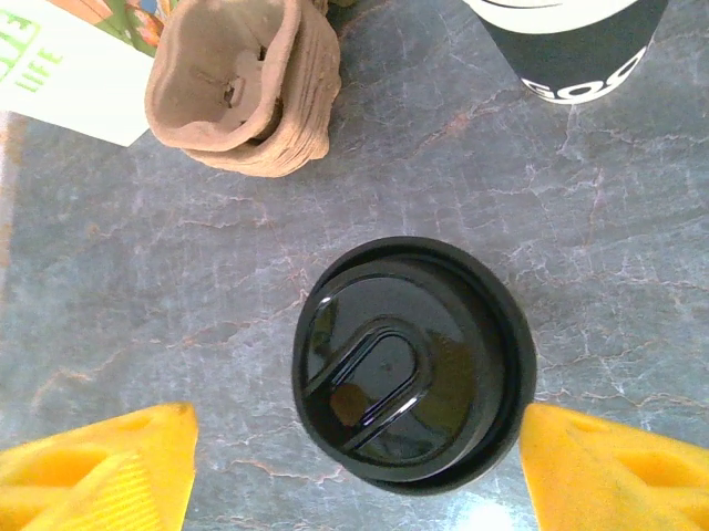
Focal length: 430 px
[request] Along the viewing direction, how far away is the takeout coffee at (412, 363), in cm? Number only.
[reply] 13.7
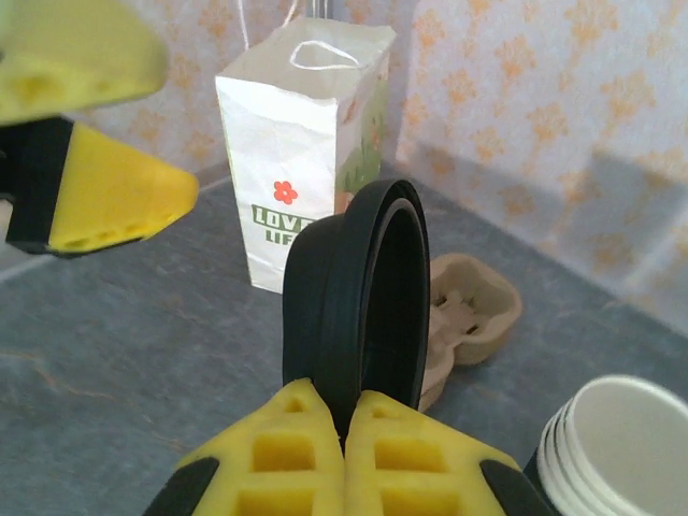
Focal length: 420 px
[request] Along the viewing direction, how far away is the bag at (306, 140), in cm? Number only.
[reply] 36.6
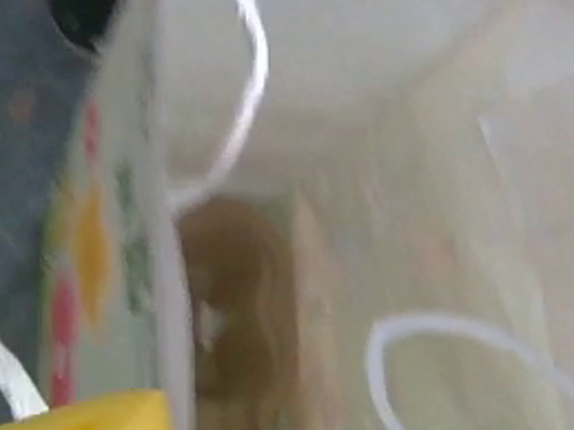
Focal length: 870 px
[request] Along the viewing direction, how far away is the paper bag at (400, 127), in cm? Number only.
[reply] 31.6
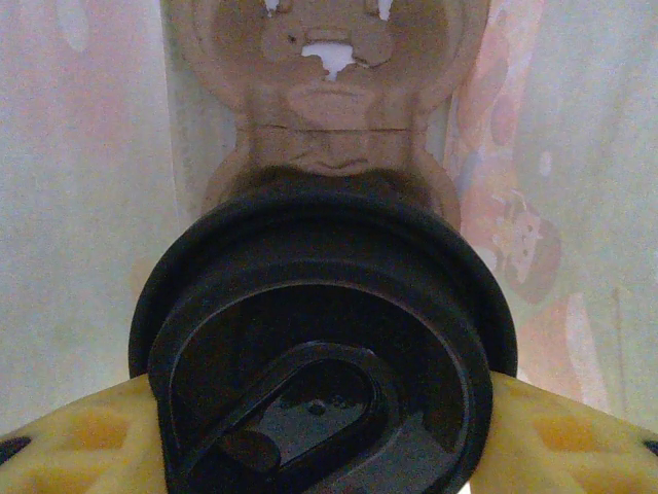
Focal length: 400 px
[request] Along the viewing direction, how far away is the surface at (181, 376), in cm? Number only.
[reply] 8.0
